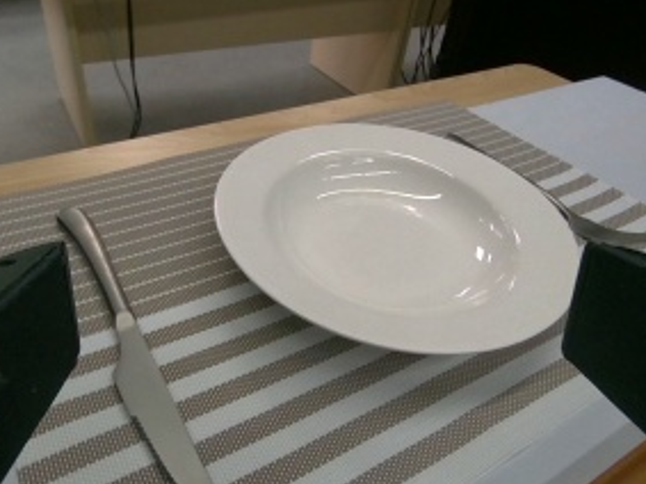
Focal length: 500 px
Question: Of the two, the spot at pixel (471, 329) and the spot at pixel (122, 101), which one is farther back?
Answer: The spot at pixel (122, 101)

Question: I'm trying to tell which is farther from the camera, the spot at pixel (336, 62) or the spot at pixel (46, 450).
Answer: The spot at pixel (336, 62)

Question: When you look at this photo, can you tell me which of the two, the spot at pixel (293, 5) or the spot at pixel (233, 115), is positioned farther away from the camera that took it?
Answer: The spot at pixel (233, 115)

